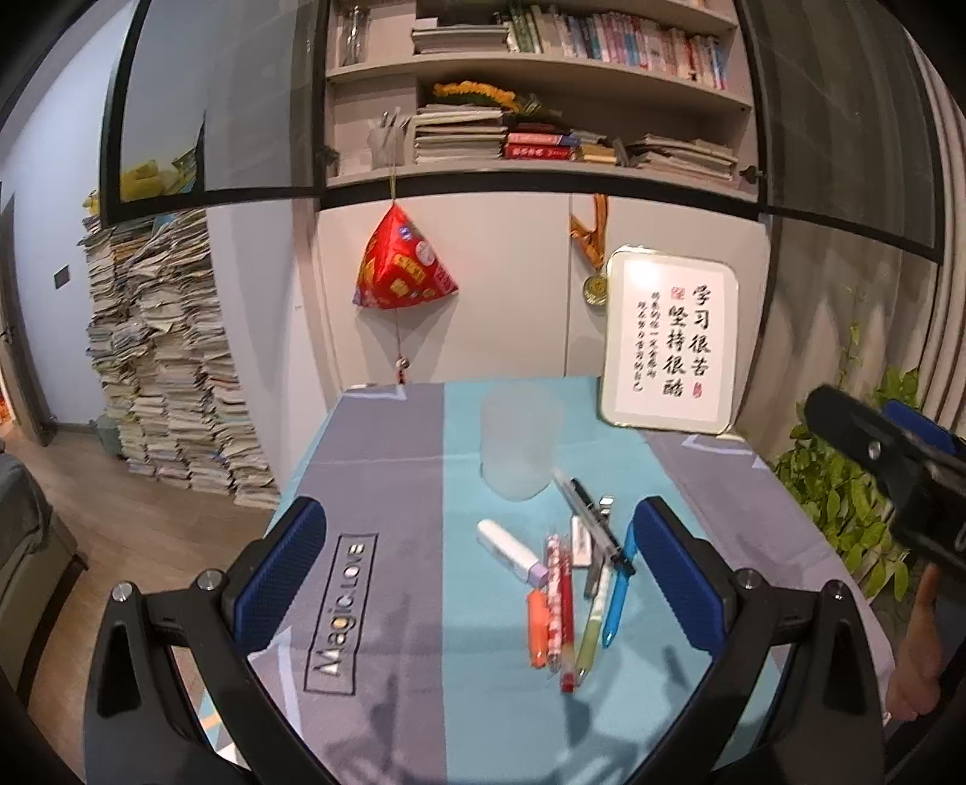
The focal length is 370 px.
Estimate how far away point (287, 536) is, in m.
0.081
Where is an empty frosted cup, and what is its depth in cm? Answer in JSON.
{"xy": [521, 444], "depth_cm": 33.9}
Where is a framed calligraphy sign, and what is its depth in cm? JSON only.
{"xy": [671, 337], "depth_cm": 44.9}
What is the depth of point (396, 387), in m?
0.594
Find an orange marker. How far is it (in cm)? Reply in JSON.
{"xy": [538, 625], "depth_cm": 22.8}
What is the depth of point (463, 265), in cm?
71.1
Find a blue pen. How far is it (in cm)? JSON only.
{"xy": [619, 589], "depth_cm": 25.2}
